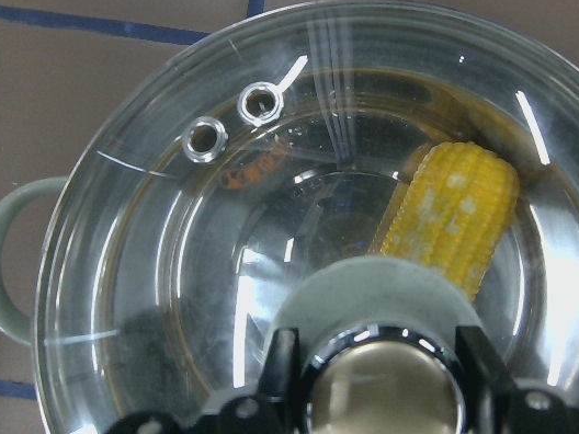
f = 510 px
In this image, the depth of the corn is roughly 231 millimetres.
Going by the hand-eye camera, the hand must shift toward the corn up.
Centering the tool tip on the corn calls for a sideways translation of 40 millimetres right.
